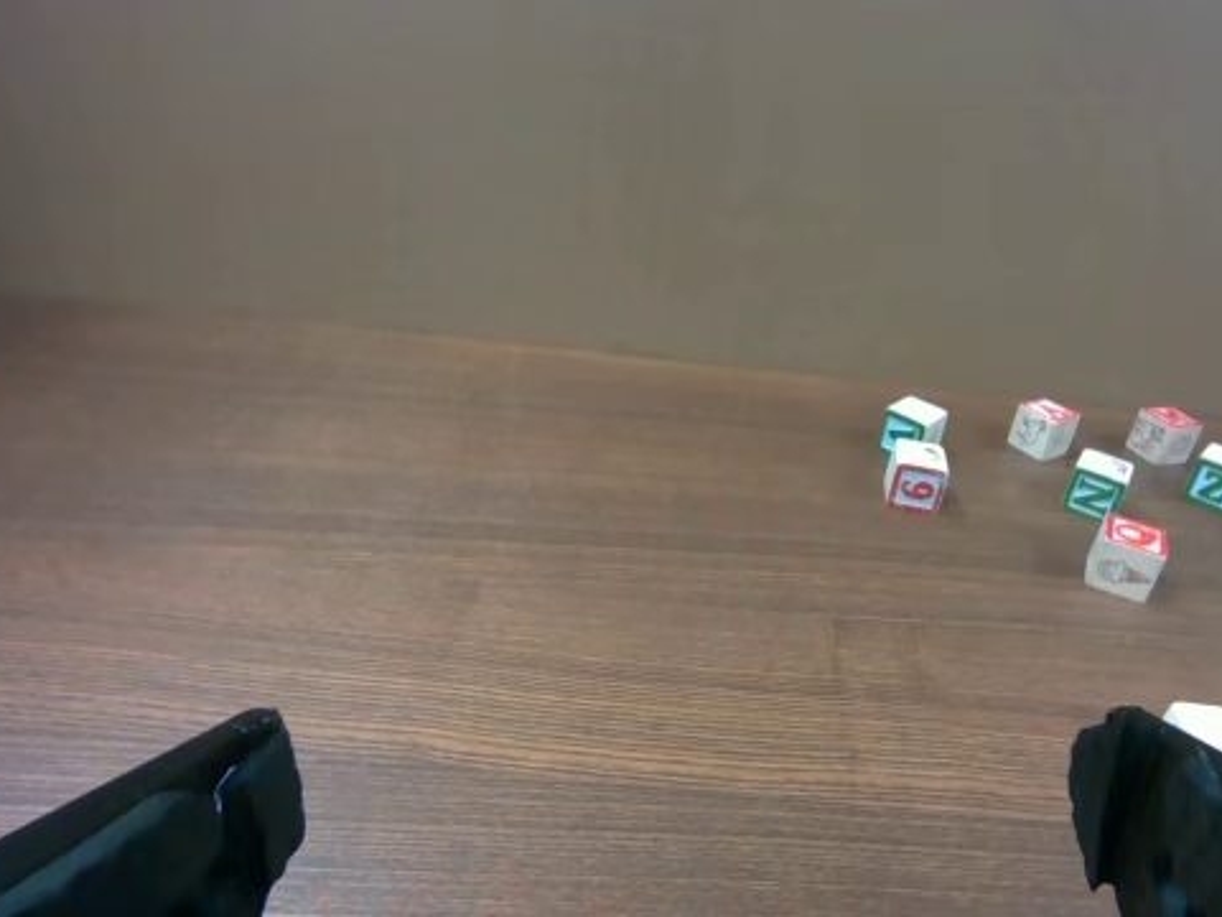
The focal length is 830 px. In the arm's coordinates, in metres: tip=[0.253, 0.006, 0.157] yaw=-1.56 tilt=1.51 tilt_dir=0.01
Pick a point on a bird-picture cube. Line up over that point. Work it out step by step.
Bird-picture cube: at (915, 475)
Where the gripper would land: below the image
Offset right in the image: about 0.138 m
Offset up in the image: about 0.339 m
Image right, in the arm's axes = (cos(yaw), sin(yaw)) = (cos(-1.56), sin(-1.56)) = (0.011, -1.000)
Image up, in the arm's axes = (-sin(yaw), cos(yaw)) = (1.000, 0.011)
Move = offset right * image right + offset up * image up = 0.138 * (0.011, -1.000) + 0.339 * (1.000, 0.011) = (0.341, -0.134) m
Target = tip + move = (0.253, 0.006) + (0.341, -0.134) = (0.594, -0.128) m
Length of the move = sqrt(0.341^2 + (-0.134)^2) = 0.366 m
Lined up already (within 0.02 m)? 0.366 >= 0.02, so no
